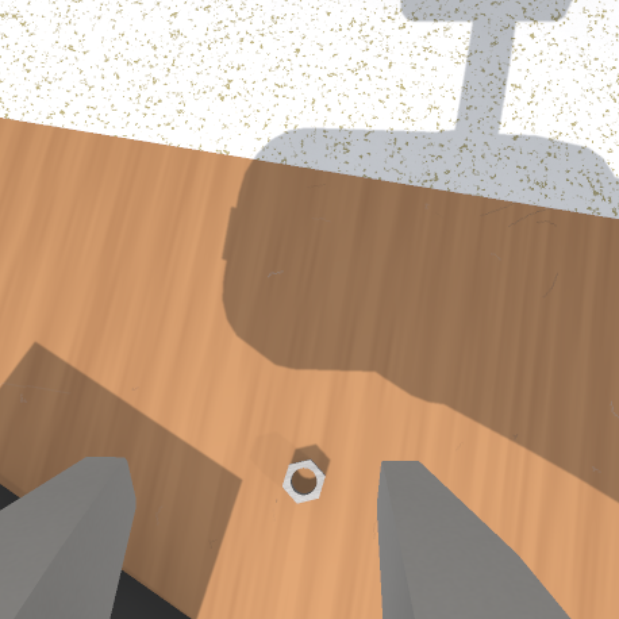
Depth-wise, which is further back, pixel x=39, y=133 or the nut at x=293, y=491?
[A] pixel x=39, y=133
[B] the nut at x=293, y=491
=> A
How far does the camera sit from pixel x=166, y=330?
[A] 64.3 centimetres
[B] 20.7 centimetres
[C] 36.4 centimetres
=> B
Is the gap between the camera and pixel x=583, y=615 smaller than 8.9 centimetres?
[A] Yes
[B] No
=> B
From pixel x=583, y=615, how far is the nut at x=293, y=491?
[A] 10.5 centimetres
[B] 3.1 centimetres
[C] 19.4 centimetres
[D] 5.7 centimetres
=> A
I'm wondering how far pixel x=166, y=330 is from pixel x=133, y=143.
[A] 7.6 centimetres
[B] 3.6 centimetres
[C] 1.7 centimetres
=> A
